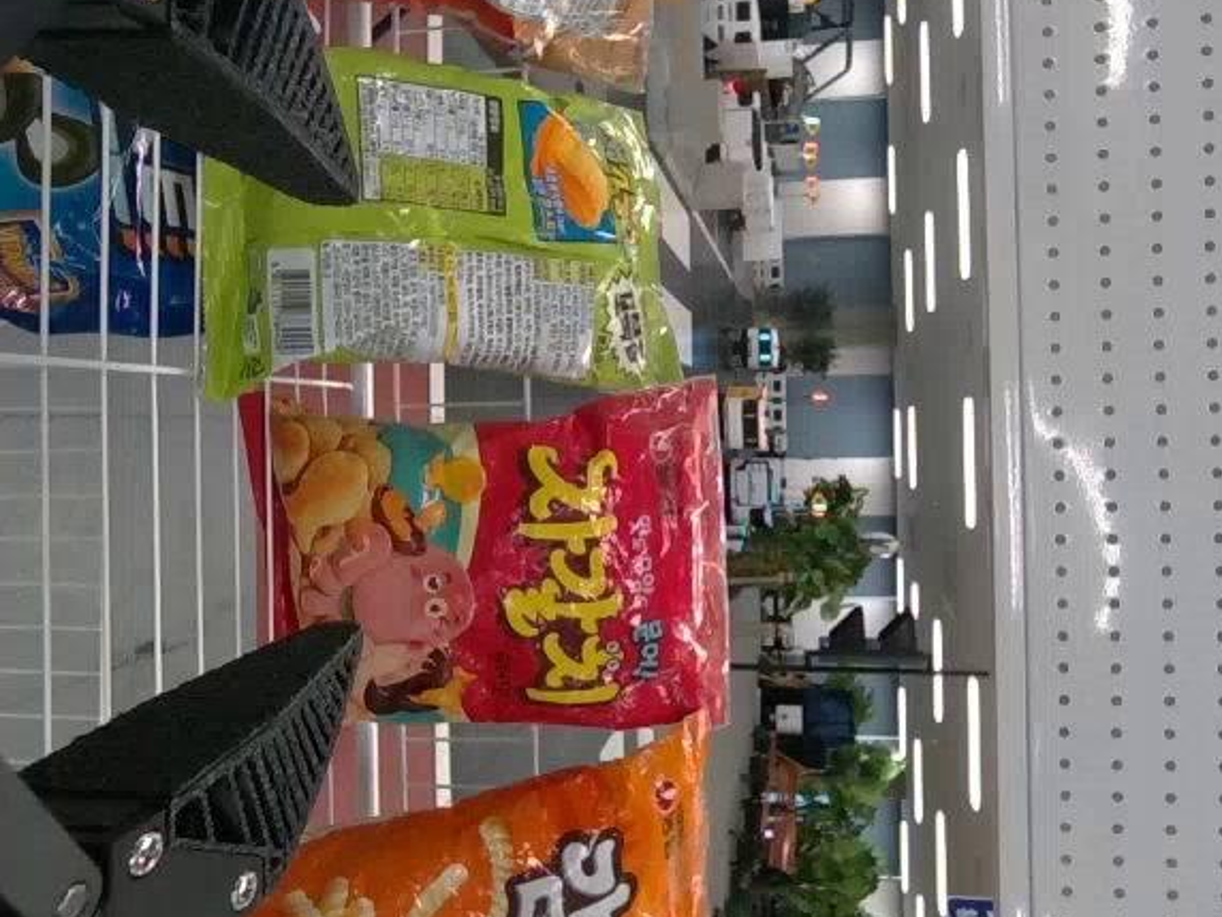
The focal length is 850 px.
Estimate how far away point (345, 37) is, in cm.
47.9
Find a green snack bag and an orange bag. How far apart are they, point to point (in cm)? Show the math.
Green snack bag: pixel (496, 244), depth ≈ 38.7 cm
Orange bag: pixel (586, 847), depth ≈ 38.4 cm
Gap in the image plane ≈ 28.1 cm
Depth gap = 38.7 - 38.4 = 0.3 cm
Total distance = sqrt(gap in the image plane^2 + depth gap^2) = sqrt(28.1^2 + 0.3^2) = 28.1 cm
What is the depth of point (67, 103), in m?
0.379
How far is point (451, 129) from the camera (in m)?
0.378
